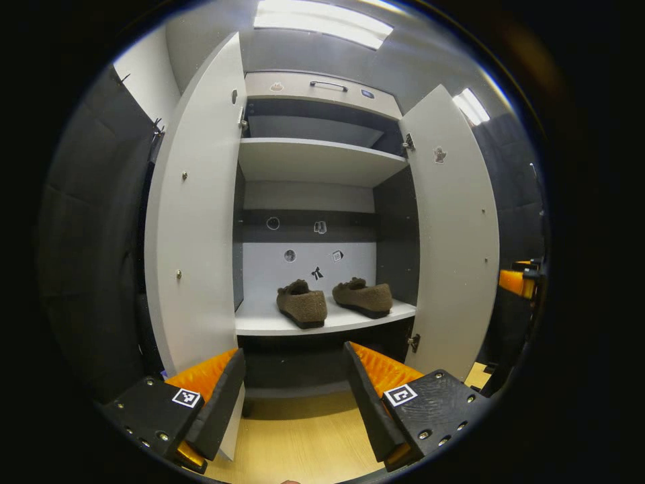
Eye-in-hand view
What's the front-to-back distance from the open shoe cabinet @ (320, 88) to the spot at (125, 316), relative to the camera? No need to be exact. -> Approx. 0.31 m.
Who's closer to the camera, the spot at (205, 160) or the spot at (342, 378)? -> The spot at (205, 160).
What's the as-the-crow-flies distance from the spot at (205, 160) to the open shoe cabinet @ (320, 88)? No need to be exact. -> Approx. 0.45 m.
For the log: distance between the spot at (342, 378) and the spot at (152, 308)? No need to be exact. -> Approx. 0.54 m.
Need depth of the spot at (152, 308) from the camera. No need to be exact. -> Approx. 0.13 m.
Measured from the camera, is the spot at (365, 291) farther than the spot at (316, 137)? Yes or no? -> No.
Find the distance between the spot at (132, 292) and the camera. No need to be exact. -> Approx. 0.83 m.
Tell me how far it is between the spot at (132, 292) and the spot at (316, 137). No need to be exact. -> Approx. 1.30 m.
